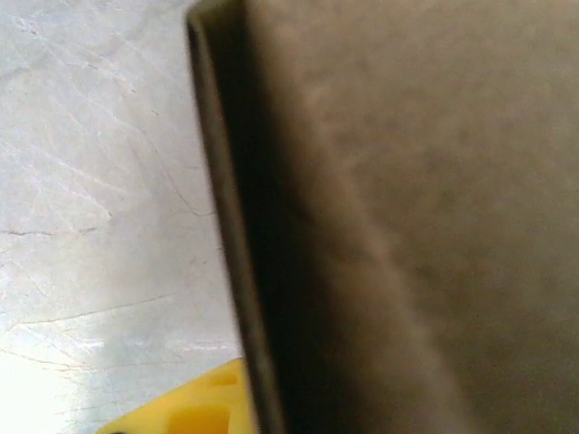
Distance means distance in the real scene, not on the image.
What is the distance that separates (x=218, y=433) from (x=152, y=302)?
0.20 meters

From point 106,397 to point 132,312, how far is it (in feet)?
0.19

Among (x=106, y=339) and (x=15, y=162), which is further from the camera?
(x=106, y=339)

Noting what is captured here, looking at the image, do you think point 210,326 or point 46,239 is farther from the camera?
point 210,326

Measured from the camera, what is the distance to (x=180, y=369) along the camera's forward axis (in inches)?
10.66

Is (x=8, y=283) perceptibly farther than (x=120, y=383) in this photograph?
No

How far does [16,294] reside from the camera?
0.796 ft

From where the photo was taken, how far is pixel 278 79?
0.24 meters

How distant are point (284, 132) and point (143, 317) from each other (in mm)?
136

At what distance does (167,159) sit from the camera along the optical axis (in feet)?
0.81

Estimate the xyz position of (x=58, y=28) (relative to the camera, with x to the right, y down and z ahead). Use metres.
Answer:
(-0.119, -0.097, 0.222)

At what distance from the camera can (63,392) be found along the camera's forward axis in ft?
0.85

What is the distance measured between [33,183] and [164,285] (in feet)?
0.30

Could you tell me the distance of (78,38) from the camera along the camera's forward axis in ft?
0.74

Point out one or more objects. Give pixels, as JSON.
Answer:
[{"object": "cardboard", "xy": [457, 170]}]

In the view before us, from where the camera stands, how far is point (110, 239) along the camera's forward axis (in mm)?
247

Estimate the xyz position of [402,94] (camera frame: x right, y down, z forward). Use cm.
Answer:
(6.0, -6.6, 24.0)

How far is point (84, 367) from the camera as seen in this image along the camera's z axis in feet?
0.85
